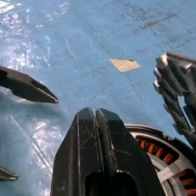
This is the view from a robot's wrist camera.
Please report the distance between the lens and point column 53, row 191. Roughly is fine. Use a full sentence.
Looking through the camera, point column 53, row 191 is about 60 millimetres away.
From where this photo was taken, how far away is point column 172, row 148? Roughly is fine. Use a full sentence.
Measured from the camera, point column 172, row 148 is 150 millimetres away.
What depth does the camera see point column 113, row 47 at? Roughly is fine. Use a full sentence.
In this image, the depth of point column 113, row 47 is roughly 265 millimetres.
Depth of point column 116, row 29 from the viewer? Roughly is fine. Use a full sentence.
The distance between the lens and point column 116, row 29 is 288 millimetres.
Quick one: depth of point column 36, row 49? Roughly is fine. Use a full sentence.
Judging by eye, point column 36, row 49 is 270 millimetres from the camera.
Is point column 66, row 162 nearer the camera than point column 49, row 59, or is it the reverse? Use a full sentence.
Point column 66, row 162 and point column 49, row 59 differ in depth, and the closer of them is point column 66, row 162.
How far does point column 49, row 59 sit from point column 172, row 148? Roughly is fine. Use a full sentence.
Point column 172, row 148 and point column 49, row 59 sit about 177 millimetres from each other.
